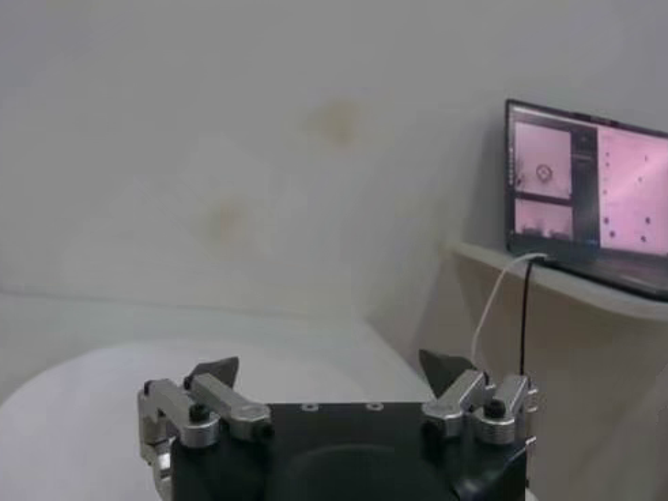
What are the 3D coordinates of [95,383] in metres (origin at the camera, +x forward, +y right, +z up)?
(0.396, -0.219, -0.122)

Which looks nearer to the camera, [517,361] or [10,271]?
[10,271]

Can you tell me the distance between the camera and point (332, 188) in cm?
73.1

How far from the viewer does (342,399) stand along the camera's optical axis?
456 mm

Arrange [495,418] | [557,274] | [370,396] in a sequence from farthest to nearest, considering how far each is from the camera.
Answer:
[557,274] > [370,396] > [495,418]

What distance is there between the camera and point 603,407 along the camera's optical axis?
891 mm

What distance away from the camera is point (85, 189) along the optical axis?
0.632 meters

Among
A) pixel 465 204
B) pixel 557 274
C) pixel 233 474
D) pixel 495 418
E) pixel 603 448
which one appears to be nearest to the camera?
pixel 233 474

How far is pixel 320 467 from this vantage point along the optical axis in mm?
128

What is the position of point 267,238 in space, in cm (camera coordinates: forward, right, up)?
(71.7, -10.8, 1.8)

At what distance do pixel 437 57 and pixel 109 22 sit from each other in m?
0.497

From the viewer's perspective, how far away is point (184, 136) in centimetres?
65.7

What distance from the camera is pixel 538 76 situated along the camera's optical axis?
796mm

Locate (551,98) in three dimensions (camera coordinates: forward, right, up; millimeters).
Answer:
(811, 382, 267)

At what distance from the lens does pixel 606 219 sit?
771 millimetres

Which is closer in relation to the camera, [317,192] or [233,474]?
[233,474]

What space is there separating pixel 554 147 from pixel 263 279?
0.531m

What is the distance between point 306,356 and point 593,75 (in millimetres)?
715

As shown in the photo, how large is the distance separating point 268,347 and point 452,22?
58.6 centimetres

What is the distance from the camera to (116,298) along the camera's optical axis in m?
0.667

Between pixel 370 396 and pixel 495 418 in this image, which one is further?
pixel 370 396

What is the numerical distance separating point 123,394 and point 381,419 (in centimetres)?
33.0

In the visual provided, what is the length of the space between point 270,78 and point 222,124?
0.100 meters
